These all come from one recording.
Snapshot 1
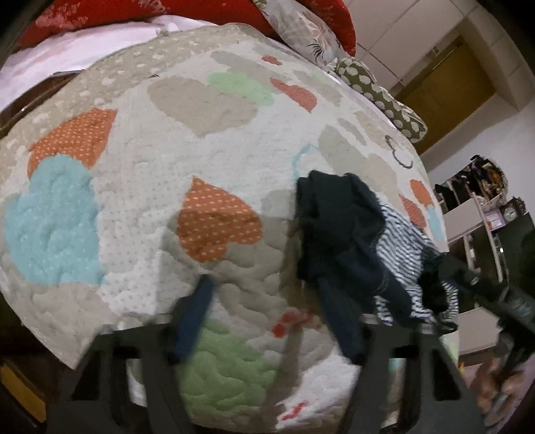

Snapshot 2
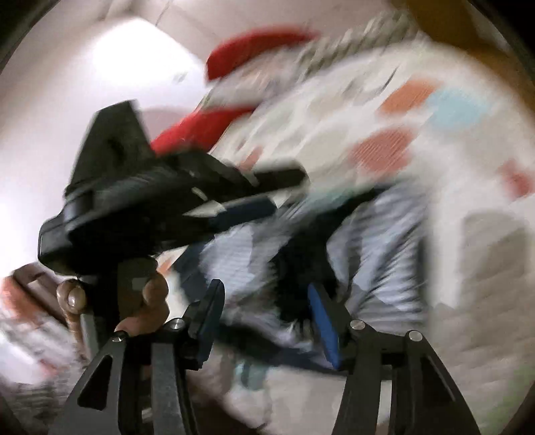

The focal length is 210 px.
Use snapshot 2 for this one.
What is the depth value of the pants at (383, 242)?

14 centimetres

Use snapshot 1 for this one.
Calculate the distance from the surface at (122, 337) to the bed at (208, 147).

14 centimetres

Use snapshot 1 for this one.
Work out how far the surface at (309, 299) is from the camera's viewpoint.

14 centimetres

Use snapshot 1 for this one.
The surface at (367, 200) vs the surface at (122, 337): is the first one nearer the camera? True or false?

false

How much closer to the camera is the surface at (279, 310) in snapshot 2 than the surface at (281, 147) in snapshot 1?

3 centimetres

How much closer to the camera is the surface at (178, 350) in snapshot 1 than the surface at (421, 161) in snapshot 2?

8 centimetres

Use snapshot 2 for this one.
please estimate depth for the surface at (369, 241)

15 centimetres

